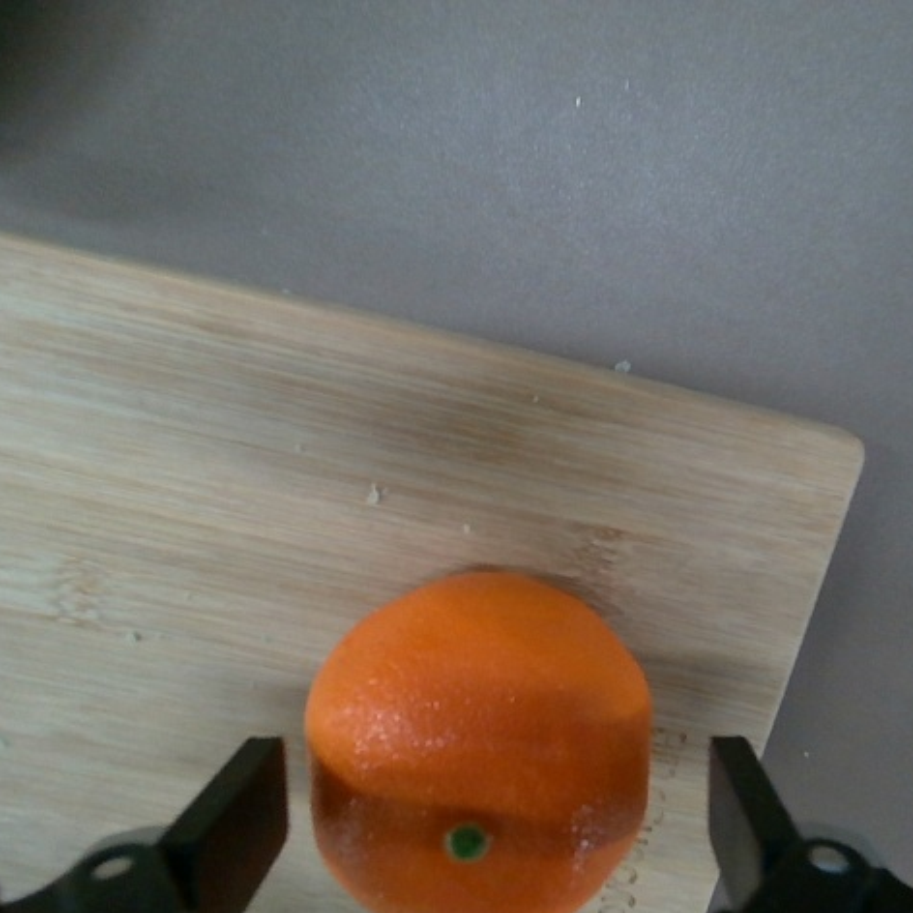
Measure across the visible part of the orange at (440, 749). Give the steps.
Real span ≈ 6.8 cm
Opposite edges: (308, 749), (650, 749)
Span in the image = 650 - 308 = 342 px
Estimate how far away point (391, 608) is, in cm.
16.1
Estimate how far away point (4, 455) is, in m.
0.18
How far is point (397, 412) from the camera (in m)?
0.17
